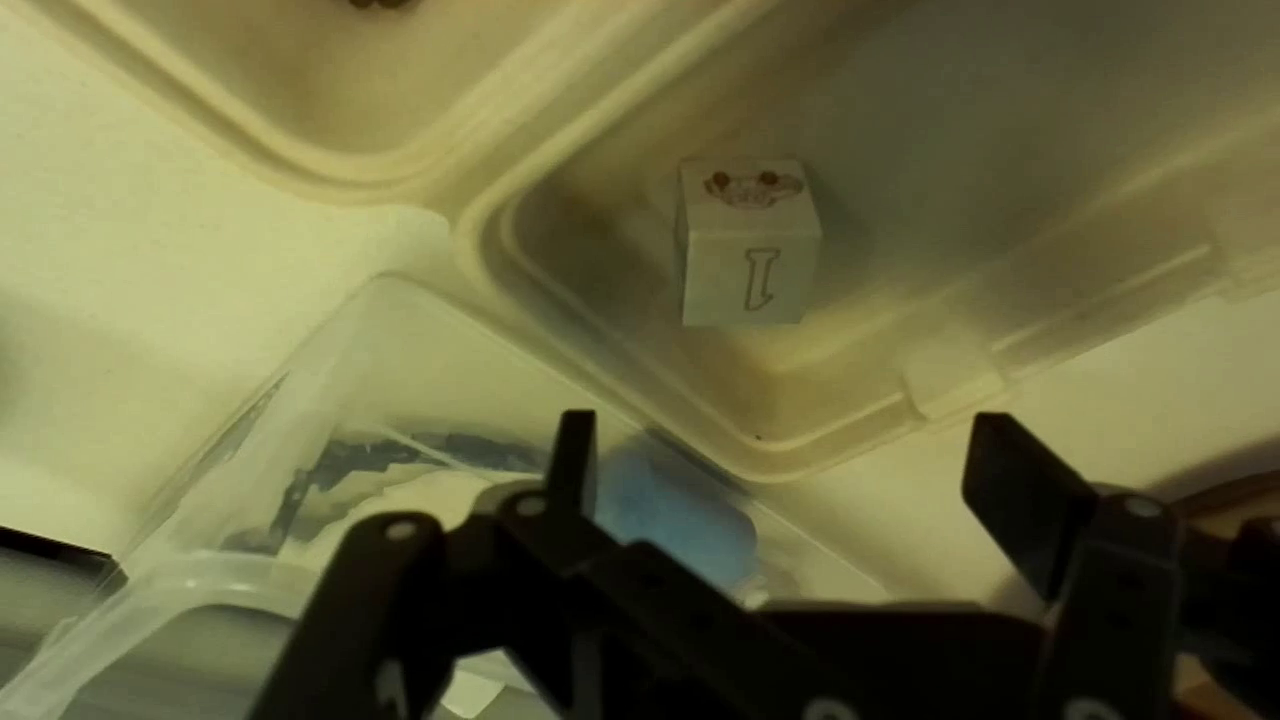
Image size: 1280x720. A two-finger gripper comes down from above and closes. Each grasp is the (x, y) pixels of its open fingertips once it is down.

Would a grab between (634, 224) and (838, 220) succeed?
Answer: Yes

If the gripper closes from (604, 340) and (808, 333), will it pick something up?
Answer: No

